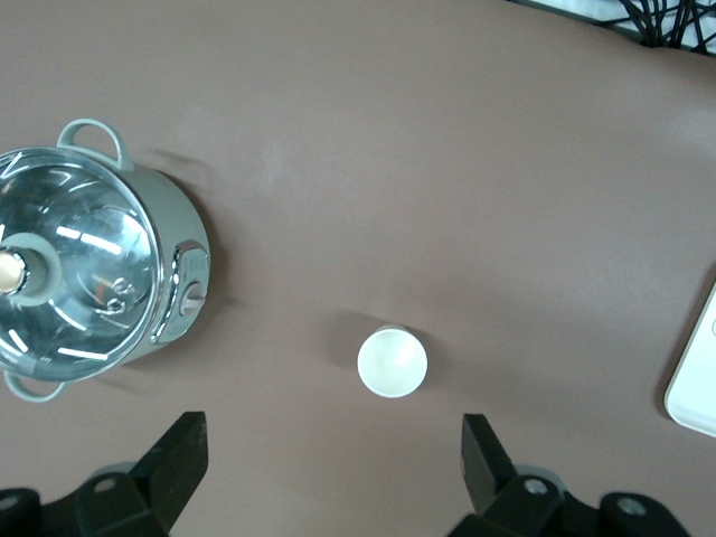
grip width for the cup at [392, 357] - 0.077 meters
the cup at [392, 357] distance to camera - 0.487 meters
